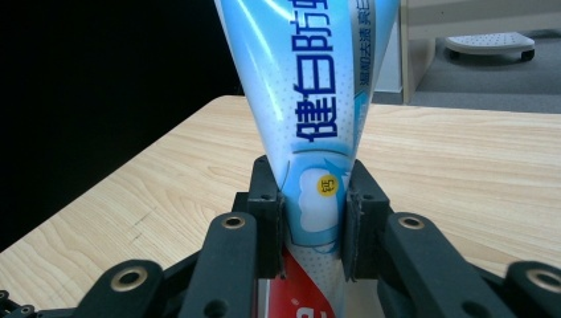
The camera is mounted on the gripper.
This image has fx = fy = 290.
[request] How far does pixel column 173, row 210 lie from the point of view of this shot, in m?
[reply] From the viewpoint of this photo, pixel column 173, row 210 is 0.321 m away.
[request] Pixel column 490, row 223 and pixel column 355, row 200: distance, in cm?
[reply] The straight-line distance between pixel column 490, row 223 and pixel column 355, row 200 is 19.1 cm.
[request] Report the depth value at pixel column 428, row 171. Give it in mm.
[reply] Measured from the camera, pixel column 428, row 171 is 266 mm away.
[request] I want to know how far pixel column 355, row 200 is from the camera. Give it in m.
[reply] The depth of pixel column 355, row 200 is 0.079 m.
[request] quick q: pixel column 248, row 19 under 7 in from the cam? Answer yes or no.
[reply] Yes.
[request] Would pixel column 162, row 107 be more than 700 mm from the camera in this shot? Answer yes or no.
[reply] Yes.
